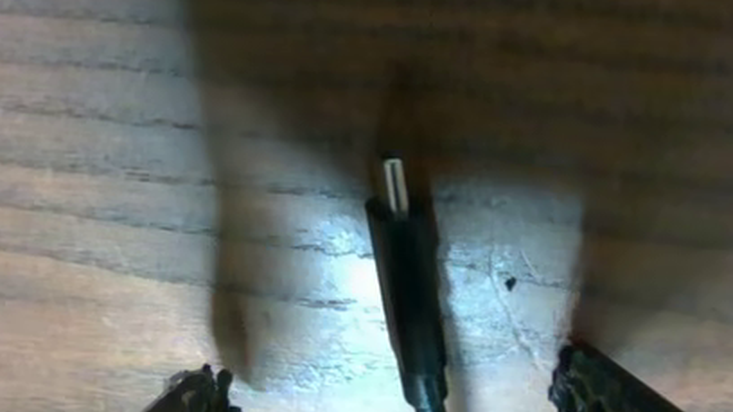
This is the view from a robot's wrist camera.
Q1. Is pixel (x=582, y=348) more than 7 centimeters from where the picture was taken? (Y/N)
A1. Y

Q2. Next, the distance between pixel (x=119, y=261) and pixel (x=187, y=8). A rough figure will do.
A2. ~4 centimeters

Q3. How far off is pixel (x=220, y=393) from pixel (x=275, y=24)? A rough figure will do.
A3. Around 6 centimeters.

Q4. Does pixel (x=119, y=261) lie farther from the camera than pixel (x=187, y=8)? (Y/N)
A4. Y

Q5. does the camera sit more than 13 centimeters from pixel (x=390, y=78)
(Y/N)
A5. N

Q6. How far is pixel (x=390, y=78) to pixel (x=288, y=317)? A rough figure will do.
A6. Close to 4 centimeters.

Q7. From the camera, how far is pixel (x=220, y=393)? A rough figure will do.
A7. Pixel (x=220, y=393) sits about 9 centimeters away.

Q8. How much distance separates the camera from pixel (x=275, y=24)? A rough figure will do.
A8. I'd say 7 centimeters.

